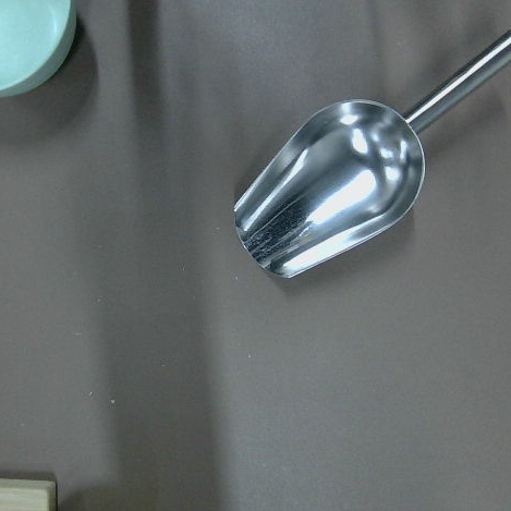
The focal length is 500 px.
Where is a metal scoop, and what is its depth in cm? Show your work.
Pixel: (344, 179)
Edges: (344, 101), (422, 179)
Apparent size = √((422 − 344)² + (179 − 101)²) = 110 px
Real size ≈ 7.8 cm
Depth = focal length × real size ÷ apparent size = 500 × 7.8 ÷ 110 = 35.5 cm
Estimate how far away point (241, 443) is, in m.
0.403
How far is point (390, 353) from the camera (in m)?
0.394
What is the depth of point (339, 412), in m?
0.397
